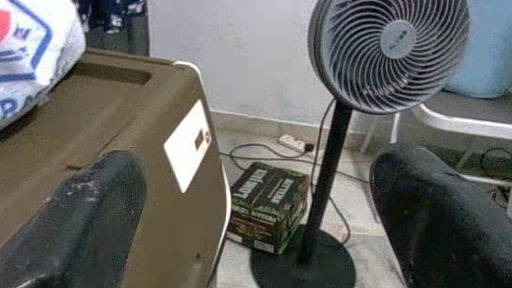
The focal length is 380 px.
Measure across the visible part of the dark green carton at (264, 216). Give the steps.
Real size: about 25.3 cm
Opposite edges: (256, 248), (277, 167)
Size in pixels = sqrt((277 - 256)^2 + (248 - 167)^2) = 84 px
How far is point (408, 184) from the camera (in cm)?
8.6
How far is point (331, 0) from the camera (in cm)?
59.4
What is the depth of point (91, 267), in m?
0.067
